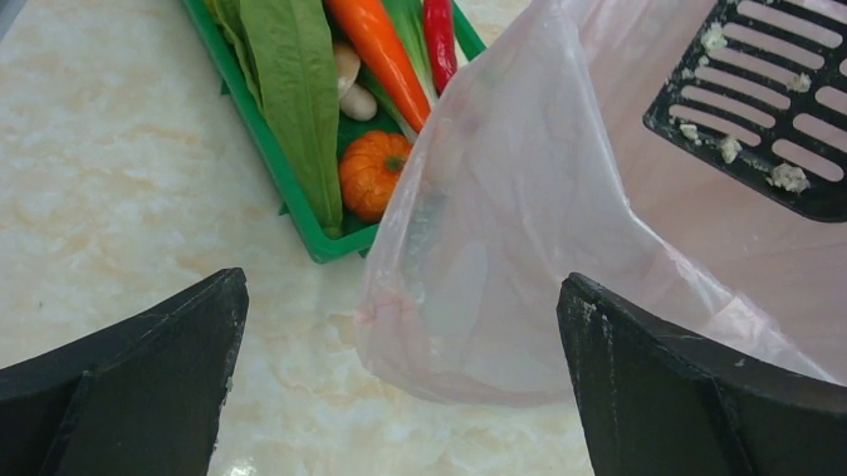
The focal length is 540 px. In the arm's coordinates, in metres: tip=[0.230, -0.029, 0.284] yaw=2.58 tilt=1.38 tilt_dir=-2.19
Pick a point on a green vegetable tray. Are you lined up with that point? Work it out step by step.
Green vegetable tray: at (297, 206)
Where the gripper would land if it went straight down: (278, 424)
Error right in the image ≈ -0.009 m, after correcting for the viewing angle (in raw pixels, the point is right of the landing spot)
Error up in the image ≈ 0.138 m
Image right, in the arm's axes = (cos(yaw), sin(yaw)) = (cos(2.58), sin(2.58)) = (-0.846, 0.533)
Image up, in the arm's axes = (-sin(yaw), cos(yaw)) = (-0.533, -0.846)
Move = error right * image right + error up * image up = -0.009 * (-0.846, 0.533) + 0.138 * (-0.533, -0.846) = (-0.066, -0.122) m
Target = tip + move = (0.230, -0.029) + (-0.066, -0.122) = (0.164, -0.151) m
Length of the move = sqrt((-0.066)^2 + (-0.122)^2) = 0.139 m
Lined up (within 0.02 m)? 0.139 >= 0.02, so no
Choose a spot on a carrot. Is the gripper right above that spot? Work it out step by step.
Carrot: at (356, 8)
Where the gripper would land if it went straight down: (278, 424)
Error right in the image ≈ 0.016 m
Error up in the image ≈ 0.308 m
Image right, in the arm's axes = (cos(yaw), sin(yaw)) = (cos(2.58), sin(2.58)) = (-0.846, 0.533)
Image up, in the arm's axes = (-sin(yaw), cos(yaw)) = (-0.533, -0.846)
Move = error right * image right + error up * image up = 0.016 * (-0.846, 0.533) + 0.308 * (-0.533, -0.846) = (-0.178, -0.252) m
Target = tip + move = (0.230, -0.029) + (-0.178, -0.252) = (0.052, -0.281) m
Length of the move = sqrt((-0.178)^2 + (-0.252)^2) = 0.309 m
Lined up (within 0.02 m)? 0.309 >= 0.02, so no
